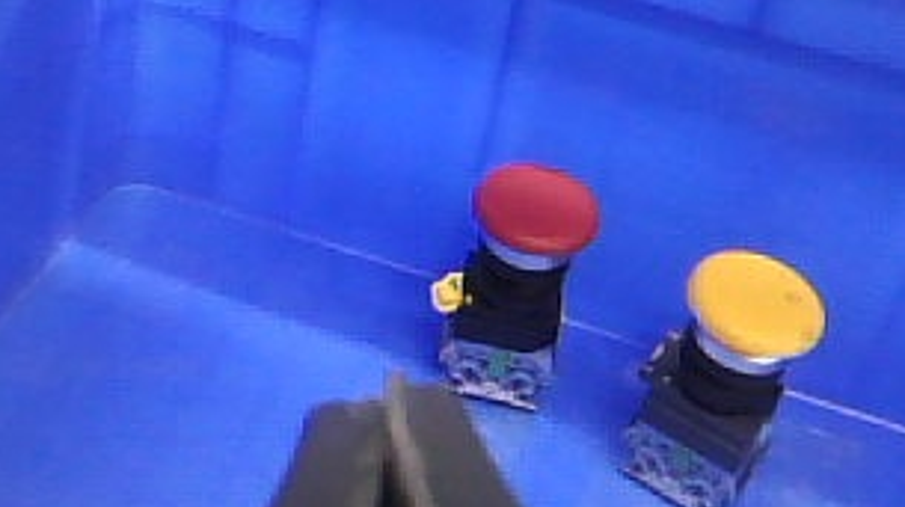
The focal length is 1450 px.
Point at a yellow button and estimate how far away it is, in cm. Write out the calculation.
Position in the image: (755, 300)
Endpoints: (692, 274), (819, 338)
Span in pixels = √((819 − 692)² + (338 − 274)²) = 142 px
True span ≈ 3.7 cm
Distance = focal length × true span / span in pixels = 1450 × 3.7 / 142 = 37.8 cm
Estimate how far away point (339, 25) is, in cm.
46.0
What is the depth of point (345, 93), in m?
0.473
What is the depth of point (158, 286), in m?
0.478
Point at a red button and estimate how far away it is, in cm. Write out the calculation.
Position in the image: (541, 211)
Endpoints: (476, 209), (597, 209)
Span in pixels = 597 − 476 = 121 px
True span ≈ 3.6 cm
Distance = focal length × true span / span in pixels = 1450 × 3.6 / 121 = 43.1 cm
